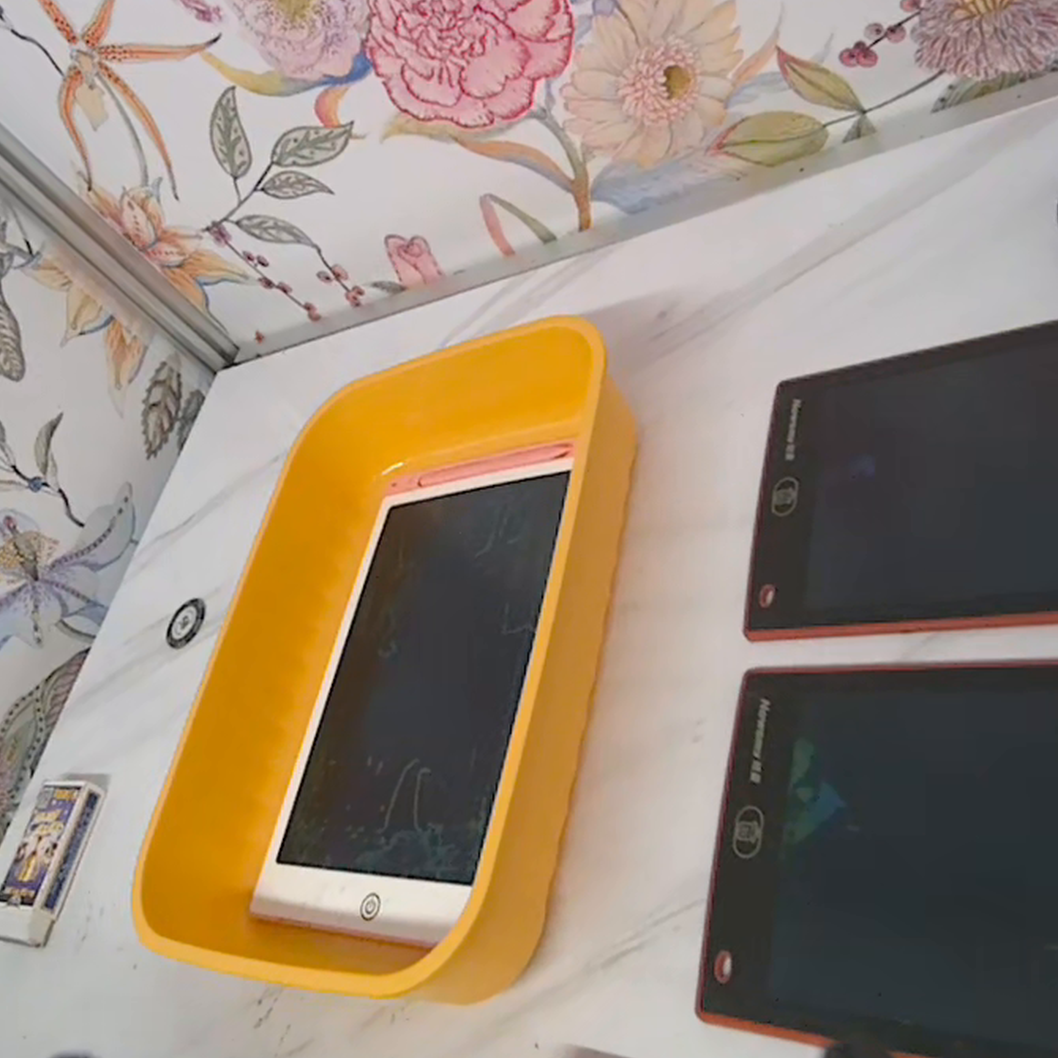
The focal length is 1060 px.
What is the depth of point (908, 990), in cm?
38.1
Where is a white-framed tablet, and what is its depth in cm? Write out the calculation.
Position in the image: (381, 836)
Opposite edges: (352, 932), (493, 459)
Size in pixels = √((493 - 352)² + (932 - 459)²) = 494 px
Real size ≈ 27.8 cm
Distance = focal length × real size / size in pixels = 1060 × 27.8 / 494 = 59.7 cm
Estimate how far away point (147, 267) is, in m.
1.005
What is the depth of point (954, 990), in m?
0.372
